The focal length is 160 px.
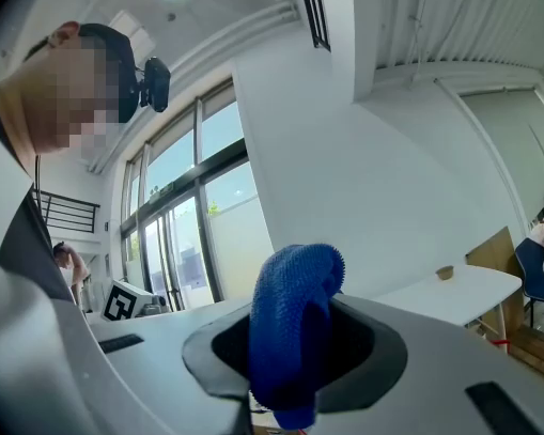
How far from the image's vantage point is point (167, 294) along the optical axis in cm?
207.2

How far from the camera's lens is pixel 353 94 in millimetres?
1140

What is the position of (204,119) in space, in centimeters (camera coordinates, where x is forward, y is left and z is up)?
(249.7, 121.0, 167.8)

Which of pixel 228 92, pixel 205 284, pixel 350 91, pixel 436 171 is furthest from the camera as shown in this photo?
pixel 228 92

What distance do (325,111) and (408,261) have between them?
1487 mm

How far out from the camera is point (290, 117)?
144.0cm

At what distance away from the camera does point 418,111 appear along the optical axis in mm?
962

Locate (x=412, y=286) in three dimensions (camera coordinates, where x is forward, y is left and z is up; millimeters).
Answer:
(748, -870, -456)

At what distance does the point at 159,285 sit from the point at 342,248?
8.558ft

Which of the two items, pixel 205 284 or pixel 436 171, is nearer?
pixel 436 171

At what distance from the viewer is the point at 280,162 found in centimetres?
139.7

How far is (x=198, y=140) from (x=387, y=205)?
263.3cm

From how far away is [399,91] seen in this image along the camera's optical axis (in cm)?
104.5

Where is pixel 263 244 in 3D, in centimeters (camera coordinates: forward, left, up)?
(165.8, 9.1, -27.4)

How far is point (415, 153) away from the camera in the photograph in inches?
37.71

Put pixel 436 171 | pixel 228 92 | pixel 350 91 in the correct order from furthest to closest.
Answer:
pixel 228 92 > pixel 350 91 > pixel 436 171

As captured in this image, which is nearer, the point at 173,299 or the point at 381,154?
the point at 381,154

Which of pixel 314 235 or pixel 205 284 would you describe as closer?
pixel 314 235

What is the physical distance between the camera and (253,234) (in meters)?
1.72

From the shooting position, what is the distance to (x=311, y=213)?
4.025 ft

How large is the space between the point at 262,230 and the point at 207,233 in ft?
2.43

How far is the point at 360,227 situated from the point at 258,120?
1474 mm

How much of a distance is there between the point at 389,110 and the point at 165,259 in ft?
10.72
